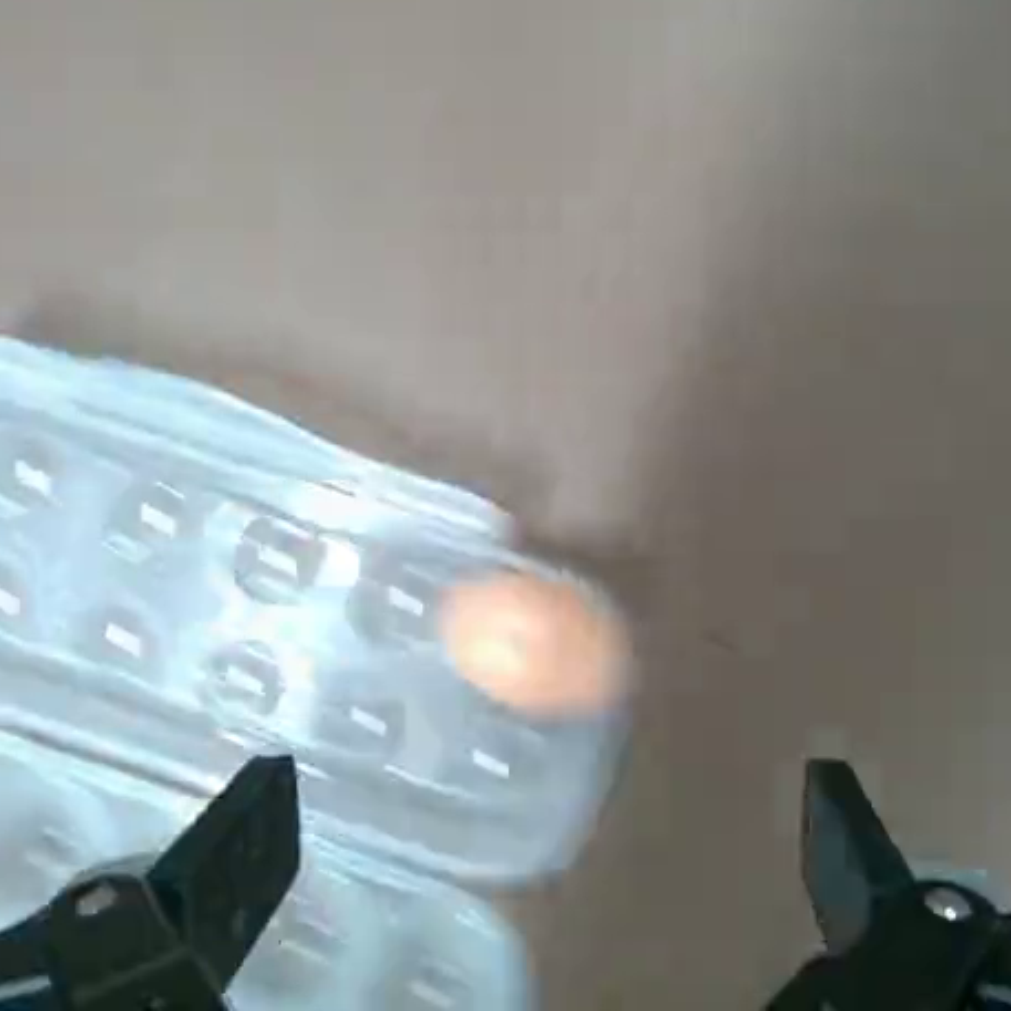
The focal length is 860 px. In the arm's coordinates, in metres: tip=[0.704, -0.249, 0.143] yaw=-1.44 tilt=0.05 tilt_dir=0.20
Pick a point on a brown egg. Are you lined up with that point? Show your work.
Brown egg: pixel (525, 636)
Spot straight below the gripper: (579, 637)
Gap right in the picture ≈ -0.016 m
Gap up in the picture ≈ 0.000 m
Picture right, in the arm's axes = (cos(yaw), sin(yaw)) = (cos(-1.44), sin(-1.44)) = (0.130, -0.991)
Picture up, in the arm's axes = (-sin(yaw), cos(yaw)) = (0.991, 0.130)
Move = gap right · picture right + gap up · picture up = -0.016 · (0.130, -0.991) + 0.000 · (0.991, 0.130) = (-0.002, 0.016) m
Goal = tip + move = (0.704, -0.249) + (-0.002, 0.016) = (0.702, -0.233) m
Distance to move = √((-0.002)² + 0.016²) = 0.016 m
Lined up (within 0.02 m)? 0.016 < 0.02, so yes
